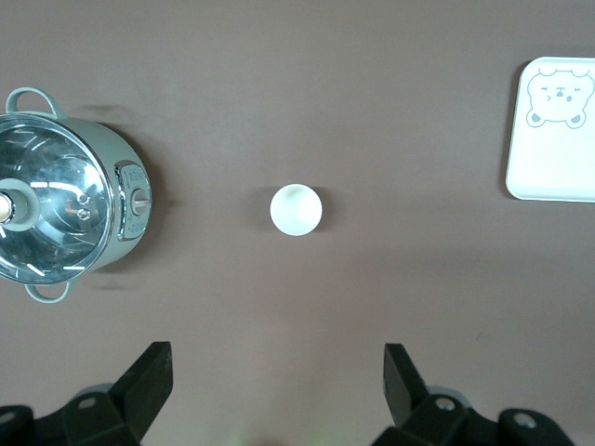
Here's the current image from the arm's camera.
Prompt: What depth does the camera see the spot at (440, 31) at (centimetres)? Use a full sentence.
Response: From the lens, the spot at (440, 31) is about 56.1 cm away.

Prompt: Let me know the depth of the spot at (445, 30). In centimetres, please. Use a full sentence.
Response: Seen from the camera, the spot at (445, 30) lies at a depth of 56.0 cm.

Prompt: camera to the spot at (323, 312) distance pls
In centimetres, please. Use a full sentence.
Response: The camera sees the spot at (323, 312) at a depth of 65.3 cm.

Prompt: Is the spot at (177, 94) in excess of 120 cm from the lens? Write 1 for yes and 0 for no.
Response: 0

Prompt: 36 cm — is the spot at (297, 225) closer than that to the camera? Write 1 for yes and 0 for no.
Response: 0

